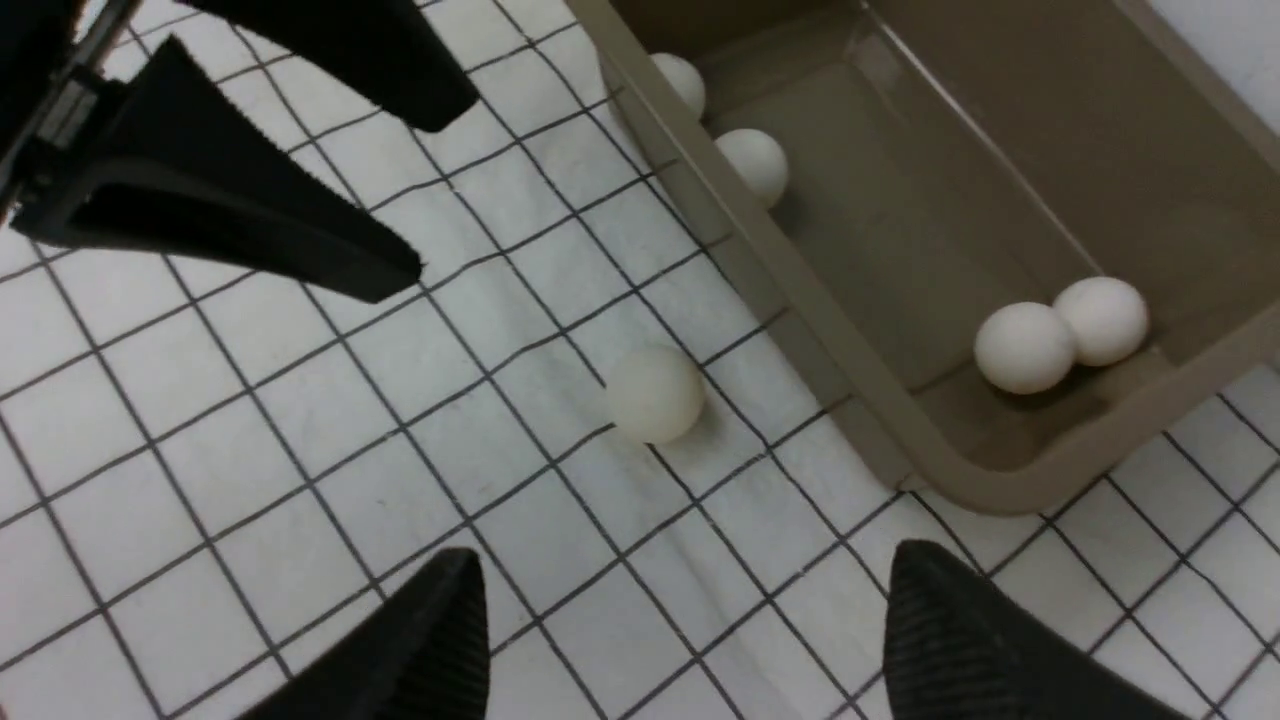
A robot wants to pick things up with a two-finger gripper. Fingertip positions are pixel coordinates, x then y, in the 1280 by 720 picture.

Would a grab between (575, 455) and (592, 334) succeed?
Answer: No

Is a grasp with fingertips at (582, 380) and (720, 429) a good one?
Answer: Yes

